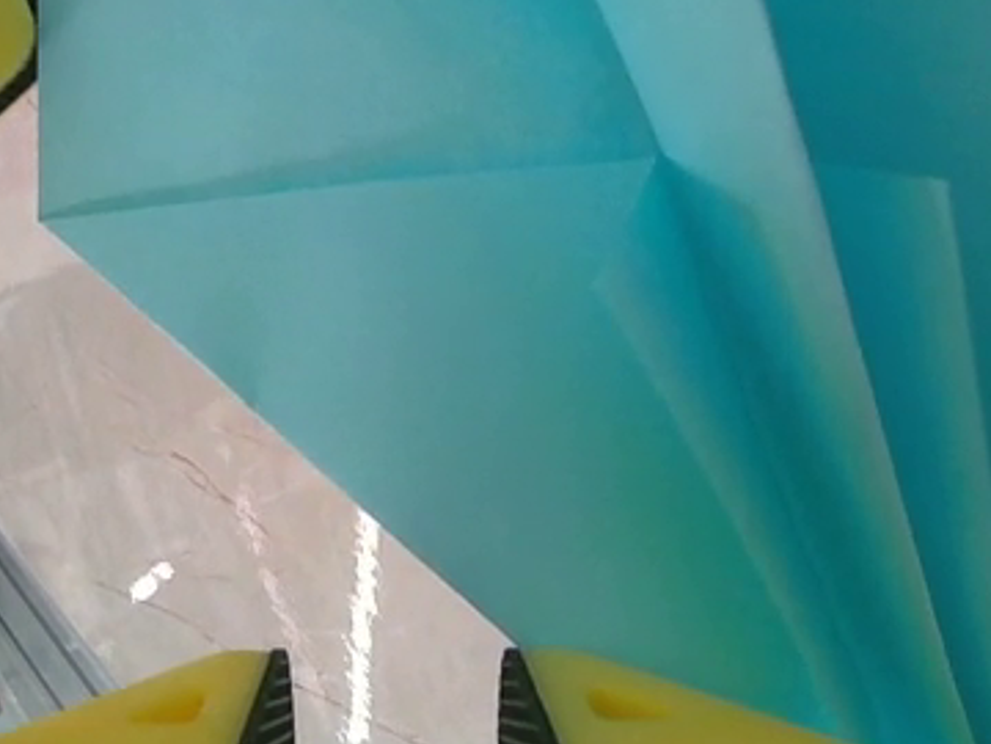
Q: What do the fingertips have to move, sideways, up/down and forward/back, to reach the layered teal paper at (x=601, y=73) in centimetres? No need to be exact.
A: It needs 2 centimeters right, 5 centimeters up and 3 centimeters forward.
